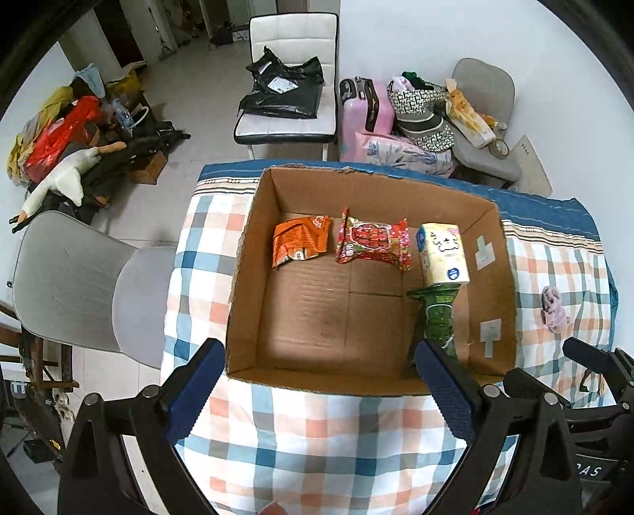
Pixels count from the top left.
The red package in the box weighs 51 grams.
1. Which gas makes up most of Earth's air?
Nitrogen
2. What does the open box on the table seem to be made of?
Brown corrugated cardboard
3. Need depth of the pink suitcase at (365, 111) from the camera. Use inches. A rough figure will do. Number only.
34
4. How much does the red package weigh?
The red package weighs 51 grams.
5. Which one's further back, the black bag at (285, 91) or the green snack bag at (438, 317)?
black bag
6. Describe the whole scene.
A table with a checked cloth holds an open cardboard box with a few colorful packages inside, and black robot grippers reach in from the bottom. Chairs stand around the table, some with bags and other things on them. A pile of assorted items, including a white toy bird, sits to the left.
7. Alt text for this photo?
Robot grippers reach toward an open cardboard box of packaged items on a checked tablecloth.
